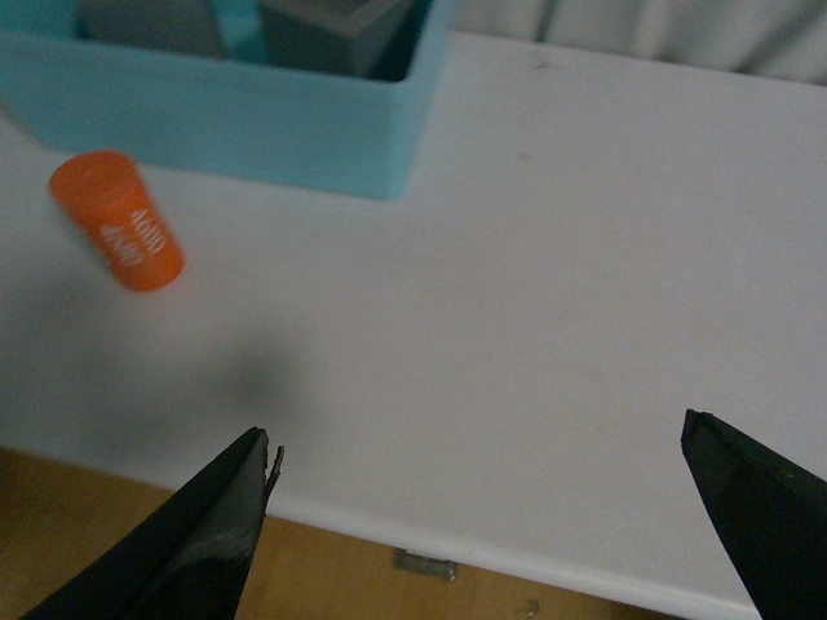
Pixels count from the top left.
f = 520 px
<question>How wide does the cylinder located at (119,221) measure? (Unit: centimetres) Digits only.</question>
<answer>4.3</answer>
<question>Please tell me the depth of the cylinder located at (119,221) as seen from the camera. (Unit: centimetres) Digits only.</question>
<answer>28.6</answer>
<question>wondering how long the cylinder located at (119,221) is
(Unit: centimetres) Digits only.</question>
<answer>9.0</answer>
